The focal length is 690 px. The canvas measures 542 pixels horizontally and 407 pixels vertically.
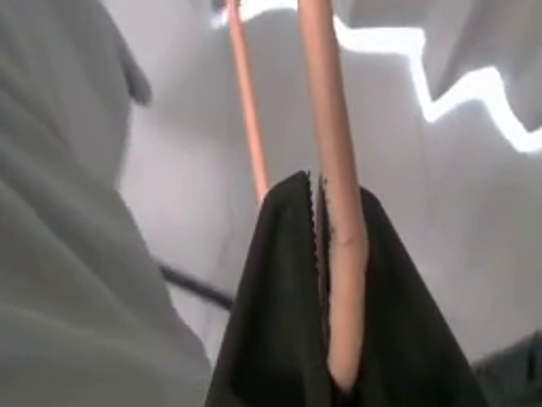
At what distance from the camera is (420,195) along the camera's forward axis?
3.850 ft

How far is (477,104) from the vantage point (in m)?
1.213

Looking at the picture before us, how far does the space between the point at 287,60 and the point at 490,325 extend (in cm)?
58.6

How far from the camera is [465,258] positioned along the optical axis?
1.138 meters

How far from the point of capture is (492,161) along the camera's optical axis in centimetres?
118.4

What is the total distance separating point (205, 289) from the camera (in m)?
1.114

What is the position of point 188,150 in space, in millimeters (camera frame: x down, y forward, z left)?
(-94, 1210, 145)

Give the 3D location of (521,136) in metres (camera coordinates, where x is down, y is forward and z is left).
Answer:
(-0.117, 1.190, -0.438)

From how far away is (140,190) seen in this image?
118.4cm

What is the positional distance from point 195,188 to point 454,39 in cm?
50.1

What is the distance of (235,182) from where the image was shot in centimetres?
118.7

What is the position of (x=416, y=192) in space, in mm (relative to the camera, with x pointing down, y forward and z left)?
(-18, 1174, -251)

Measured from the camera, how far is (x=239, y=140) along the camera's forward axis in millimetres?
1209

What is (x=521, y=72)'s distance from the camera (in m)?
1.118
